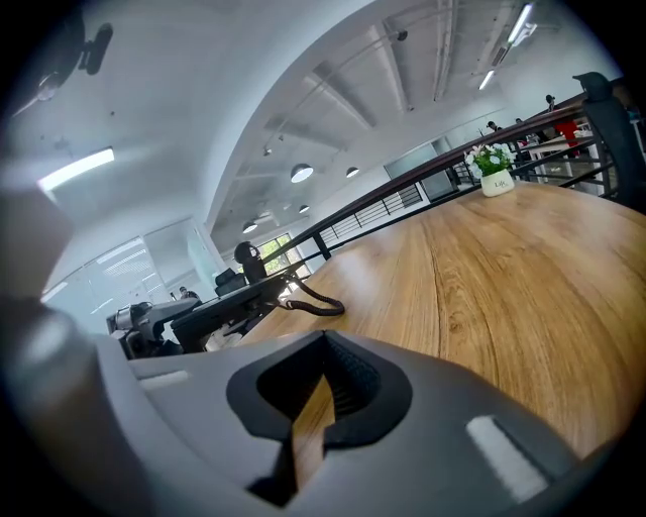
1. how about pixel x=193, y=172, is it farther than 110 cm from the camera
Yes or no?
yes
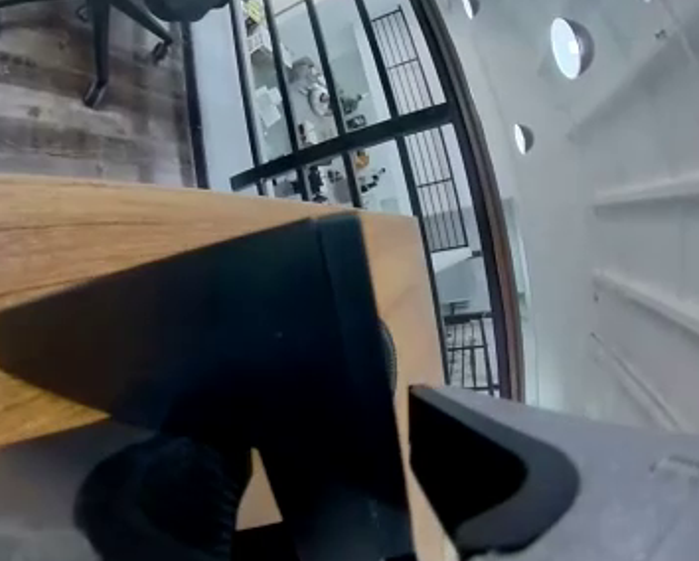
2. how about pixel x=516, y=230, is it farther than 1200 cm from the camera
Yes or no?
no
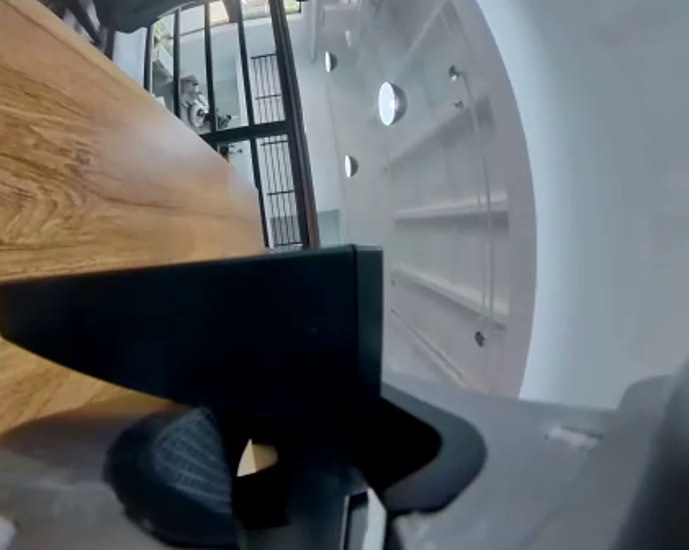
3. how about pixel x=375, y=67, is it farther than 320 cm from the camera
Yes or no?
yes
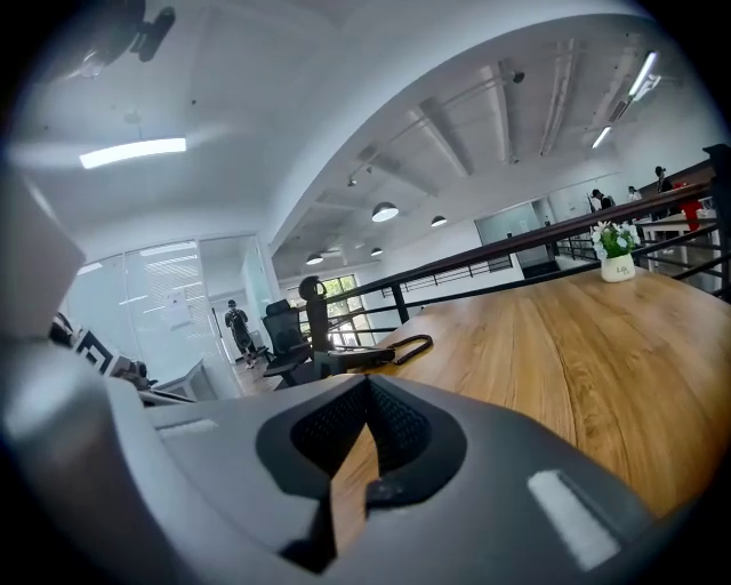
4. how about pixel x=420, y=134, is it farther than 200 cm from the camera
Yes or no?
yes
